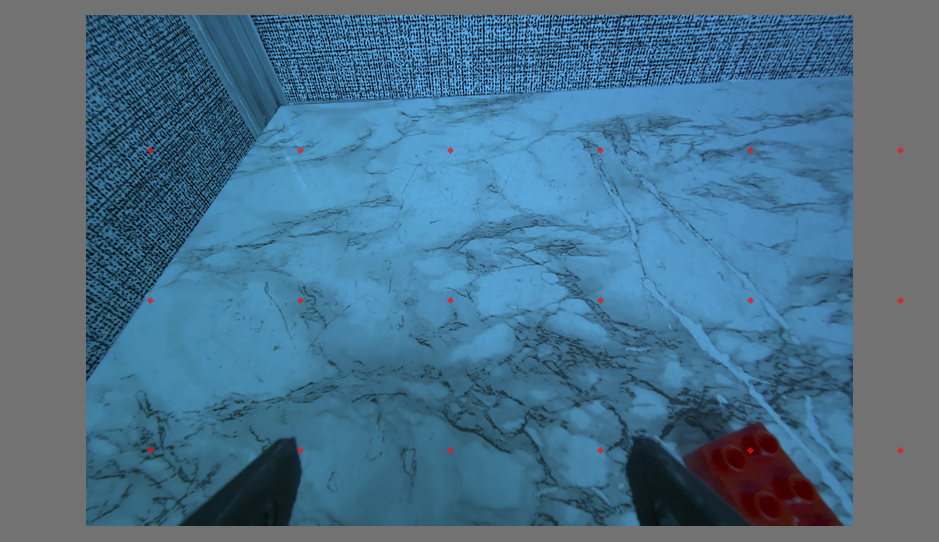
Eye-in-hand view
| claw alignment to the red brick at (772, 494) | Right by 12 centimeters, down by 5 centimeters |
